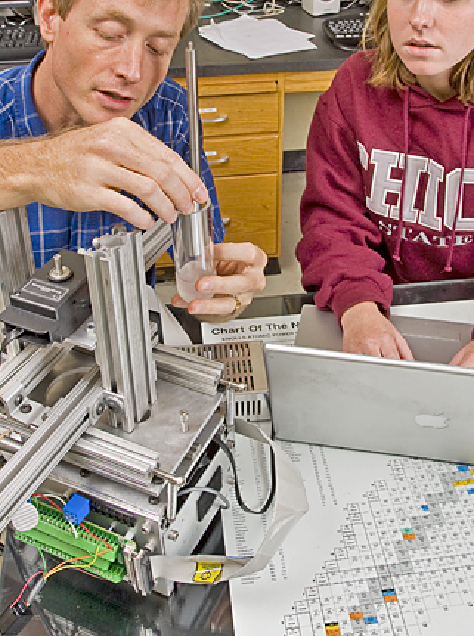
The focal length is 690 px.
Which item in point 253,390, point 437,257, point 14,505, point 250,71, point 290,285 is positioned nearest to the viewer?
point 14,505

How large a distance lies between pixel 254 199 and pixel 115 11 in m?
1.58

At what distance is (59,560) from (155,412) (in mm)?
213

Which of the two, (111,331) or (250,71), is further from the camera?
(250,71)

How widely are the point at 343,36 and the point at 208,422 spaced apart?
1943 millimetres

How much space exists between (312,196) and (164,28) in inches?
18.3

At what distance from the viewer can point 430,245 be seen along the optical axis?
1423 mm

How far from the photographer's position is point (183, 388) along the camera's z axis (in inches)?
33.5

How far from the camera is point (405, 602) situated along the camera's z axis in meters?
0.82

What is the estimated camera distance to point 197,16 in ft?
4.09

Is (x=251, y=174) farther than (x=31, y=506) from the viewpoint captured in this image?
Yes

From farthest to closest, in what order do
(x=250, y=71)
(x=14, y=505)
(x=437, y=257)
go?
(x=250, y=71) → (x=437, y=257) → (x=14, y=505)

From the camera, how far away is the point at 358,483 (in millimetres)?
956

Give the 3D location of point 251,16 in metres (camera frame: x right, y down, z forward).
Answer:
(0.06, -1.16, 2.58)

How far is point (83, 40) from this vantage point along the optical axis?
1.11 metres

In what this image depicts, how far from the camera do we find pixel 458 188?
1.33 meters

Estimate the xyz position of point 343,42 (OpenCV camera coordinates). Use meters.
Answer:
(0.37, -0.97, 2.35)

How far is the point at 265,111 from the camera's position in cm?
240

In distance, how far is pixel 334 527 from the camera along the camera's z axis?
0.90 m

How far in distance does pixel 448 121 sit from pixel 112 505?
957mm

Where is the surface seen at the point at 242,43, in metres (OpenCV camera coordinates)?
(0.02, -0.96, 2.35)

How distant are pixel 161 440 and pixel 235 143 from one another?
1.85m

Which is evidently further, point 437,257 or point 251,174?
point 251,174
